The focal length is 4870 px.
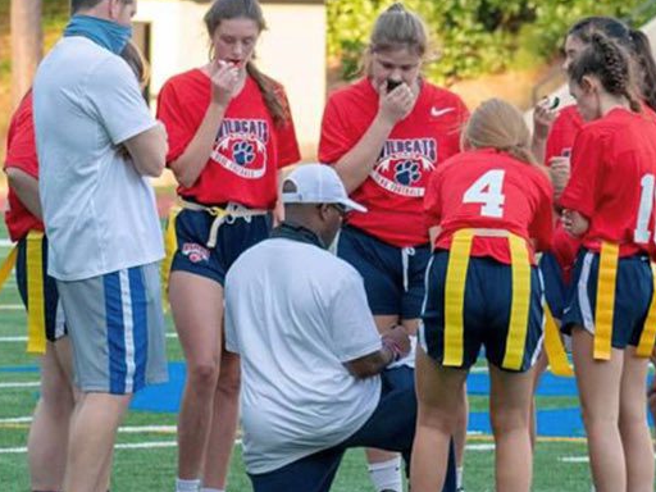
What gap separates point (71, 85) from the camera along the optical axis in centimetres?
1519

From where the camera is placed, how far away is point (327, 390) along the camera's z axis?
15.6 metres

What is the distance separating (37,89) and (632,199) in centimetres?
194

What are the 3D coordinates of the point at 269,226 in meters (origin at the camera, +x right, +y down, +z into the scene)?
(-0.21, -0.07, 17.14)

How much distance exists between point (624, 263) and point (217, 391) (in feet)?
6.95

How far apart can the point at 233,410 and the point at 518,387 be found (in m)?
2.23

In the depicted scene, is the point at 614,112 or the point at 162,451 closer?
the point at 614,112

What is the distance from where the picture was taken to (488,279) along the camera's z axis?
49.3 feet

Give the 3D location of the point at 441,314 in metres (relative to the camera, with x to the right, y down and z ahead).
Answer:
(0.35, 0.21, 15.09)

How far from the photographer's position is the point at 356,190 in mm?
17031

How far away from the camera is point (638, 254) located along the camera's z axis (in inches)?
622

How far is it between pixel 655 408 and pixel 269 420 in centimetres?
154

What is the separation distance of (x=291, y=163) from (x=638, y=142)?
238 centimetres

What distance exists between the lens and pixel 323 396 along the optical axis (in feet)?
51.1

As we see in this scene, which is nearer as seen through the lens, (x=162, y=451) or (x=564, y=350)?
(x=564, y=350)

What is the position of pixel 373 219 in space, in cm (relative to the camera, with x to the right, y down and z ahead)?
(16, -9, 1703)

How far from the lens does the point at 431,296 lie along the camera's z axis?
1517 centimetres

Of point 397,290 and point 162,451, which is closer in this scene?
point 397,290

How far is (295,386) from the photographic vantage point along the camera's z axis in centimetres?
1564

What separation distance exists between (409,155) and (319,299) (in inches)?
63.7

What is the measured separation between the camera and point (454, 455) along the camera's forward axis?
16.0 metres
